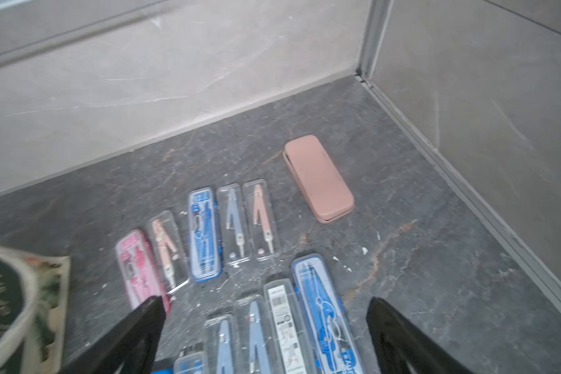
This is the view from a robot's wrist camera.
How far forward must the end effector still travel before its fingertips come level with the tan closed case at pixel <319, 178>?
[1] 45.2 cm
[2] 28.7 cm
[2] 28.7 cm
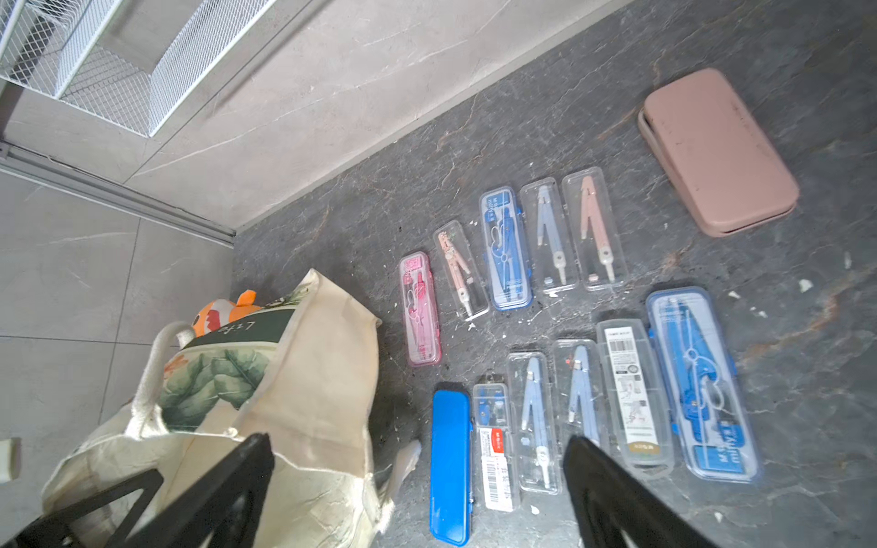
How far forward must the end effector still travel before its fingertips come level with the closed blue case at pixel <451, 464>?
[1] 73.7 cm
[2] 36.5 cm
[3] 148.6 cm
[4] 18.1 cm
[4] 18.1 cm
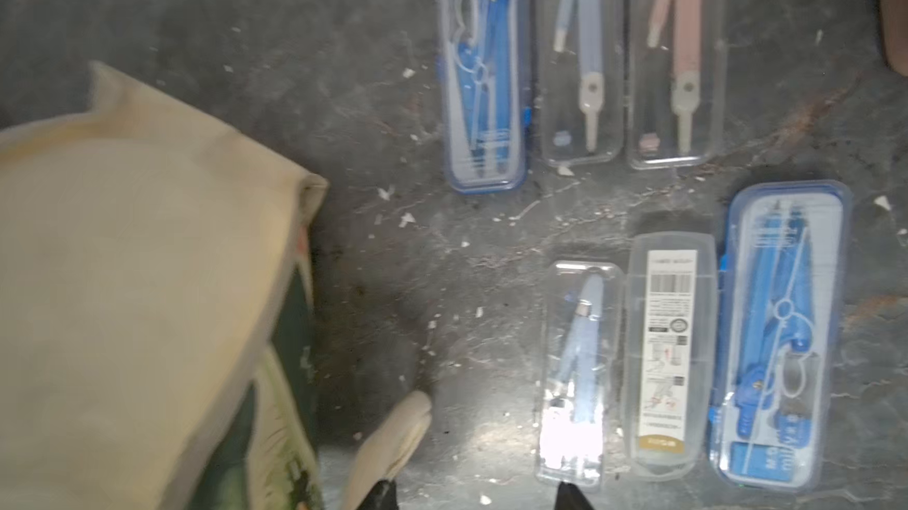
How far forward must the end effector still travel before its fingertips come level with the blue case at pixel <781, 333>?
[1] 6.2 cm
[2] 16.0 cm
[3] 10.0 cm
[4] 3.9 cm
[3] 10.0 cm
